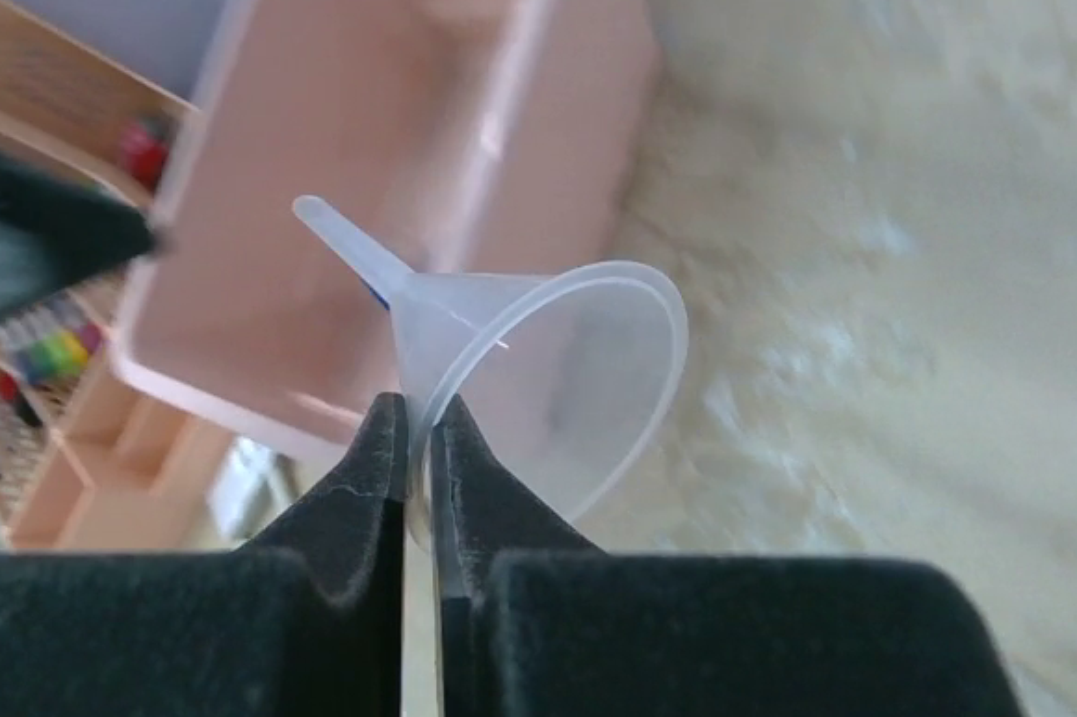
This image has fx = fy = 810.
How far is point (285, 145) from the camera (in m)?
0.481
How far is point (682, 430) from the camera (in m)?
0.381
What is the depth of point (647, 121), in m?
0.437
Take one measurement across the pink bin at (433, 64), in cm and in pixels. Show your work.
Actual size ≈ 23.7 cm
Edges: (205, 74), (612, 223)
Size in pixels = √((612 - 205)² + (223 - 74)²) = 433 px
